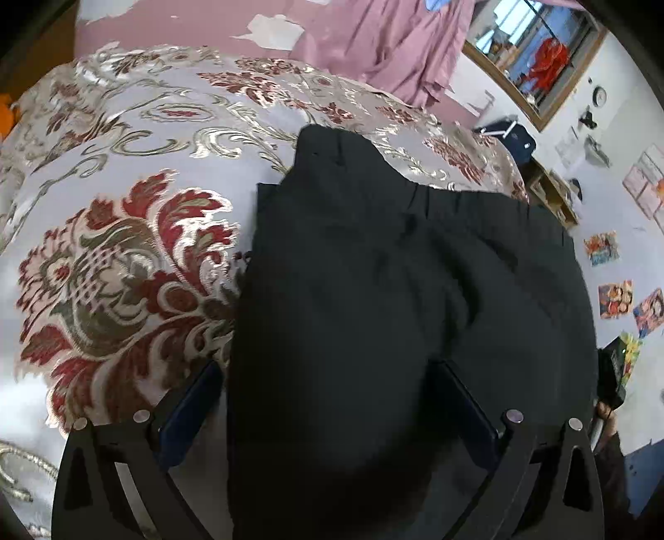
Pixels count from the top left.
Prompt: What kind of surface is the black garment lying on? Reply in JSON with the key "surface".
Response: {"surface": "patterned bedspread"}

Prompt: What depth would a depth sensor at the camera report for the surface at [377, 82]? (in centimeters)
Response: 81.1

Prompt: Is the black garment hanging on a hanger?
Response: No, it's lying flat.

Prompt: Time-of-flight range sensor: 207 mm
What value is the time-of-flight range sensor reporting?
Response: The time-of-flight range sensor is reporting 207 mm.

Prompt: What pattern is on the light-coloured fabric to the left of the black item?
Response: It has an ornate floral pattern in red, green and gold.

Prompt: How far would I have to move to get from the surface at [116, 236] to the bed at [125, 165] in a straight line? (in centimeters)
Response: 6.6

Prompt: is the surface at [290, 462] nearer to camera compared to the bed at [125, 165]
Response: Yes

